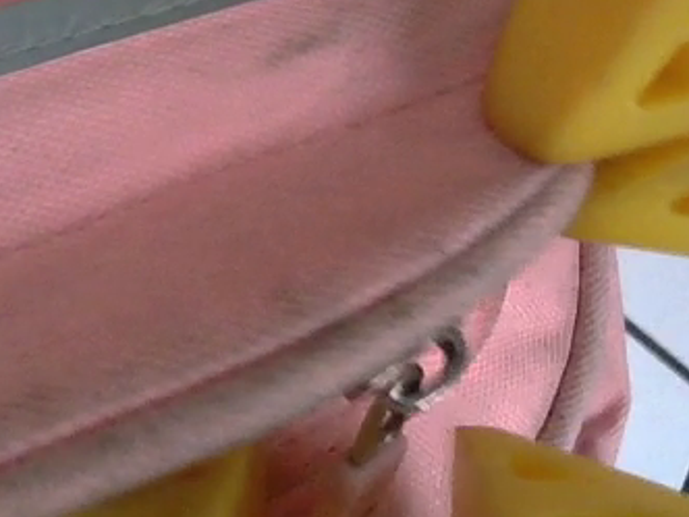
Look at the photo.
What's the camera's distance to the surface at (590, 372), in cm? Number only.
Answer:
11.7
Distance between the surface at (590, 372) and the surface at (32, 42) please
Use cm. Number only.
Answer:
8.4
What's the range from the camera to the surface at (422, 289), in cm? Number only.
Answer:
6.9
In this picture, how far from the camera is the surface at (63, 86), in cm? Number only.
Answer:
8.2
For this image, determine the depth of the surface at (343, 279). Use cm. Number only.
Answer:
7.0
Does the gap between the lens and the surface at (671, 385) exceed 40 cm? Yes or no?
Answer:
No
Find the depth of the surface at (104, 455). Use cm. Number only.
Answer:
6.2
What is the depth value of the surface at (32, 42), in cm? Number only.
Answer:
8.1
